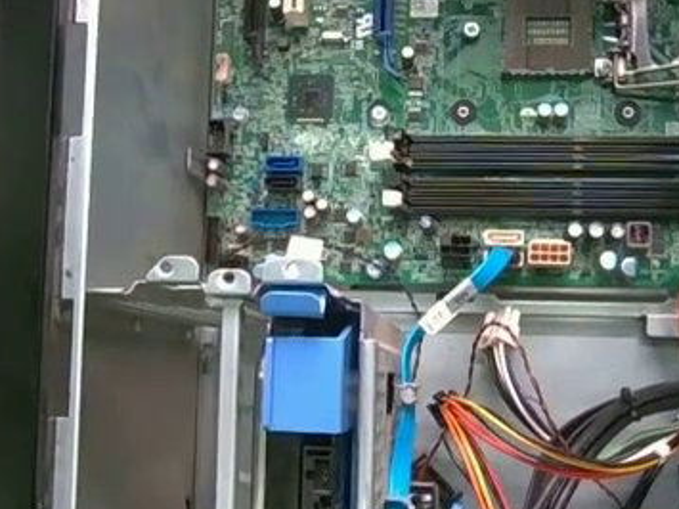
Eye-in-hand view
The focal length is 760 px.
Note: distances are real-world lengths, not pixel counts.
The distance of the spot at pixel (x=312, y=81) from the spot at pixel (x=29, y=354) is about 20.7 cm.
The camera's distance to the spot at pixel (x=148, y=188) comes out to 30.8 cm.
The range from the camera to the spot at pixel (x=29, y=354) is 20.4 cm.
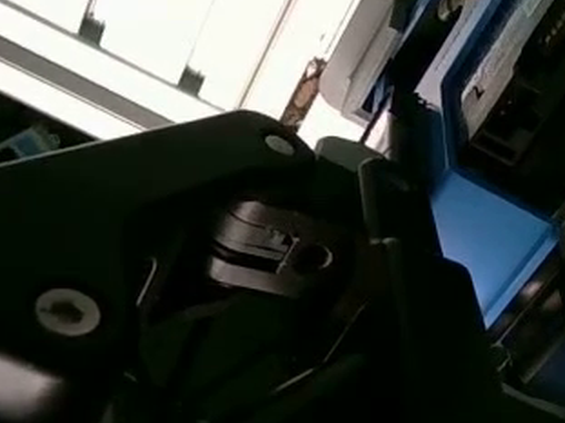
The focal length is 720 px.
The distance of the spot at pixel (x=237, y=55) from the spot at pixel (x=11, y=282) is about 21.1 cm.
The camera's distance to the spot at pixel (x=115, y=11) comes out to 27.3 cm.
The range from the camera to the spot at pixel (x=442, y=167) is 12.2 cm.
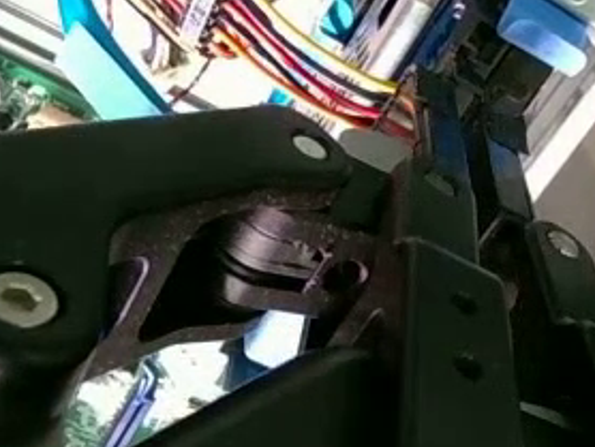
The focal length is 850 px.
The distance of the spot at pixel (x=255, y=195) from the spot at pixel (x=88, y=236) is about 2.6 cm.
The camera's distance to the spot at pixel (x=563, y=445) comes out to 8.9 cm.
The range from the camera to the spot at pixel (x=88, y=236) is 8.2 cm.
